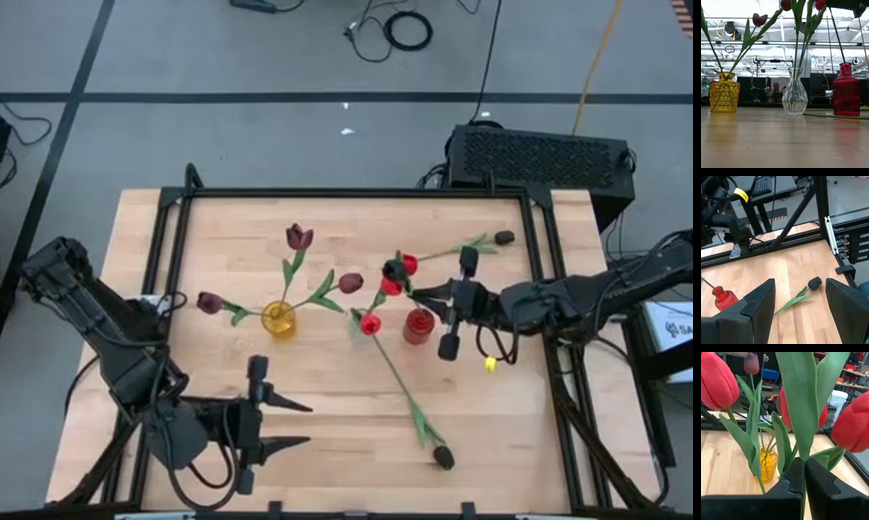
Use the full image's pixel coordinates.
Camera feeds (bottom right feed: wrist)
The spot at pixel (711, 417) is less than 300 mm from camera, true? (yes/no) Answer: no
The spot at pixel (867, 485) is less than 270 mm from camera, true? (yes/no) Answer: no
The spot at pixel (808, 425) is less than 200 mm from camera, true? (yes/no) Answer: yes
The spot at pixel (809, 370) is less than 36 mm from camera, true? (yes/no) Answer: no
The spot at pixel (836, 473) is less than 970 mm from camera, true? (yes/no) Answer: yes
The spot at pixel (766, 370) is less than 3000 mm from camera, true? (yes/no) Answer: no
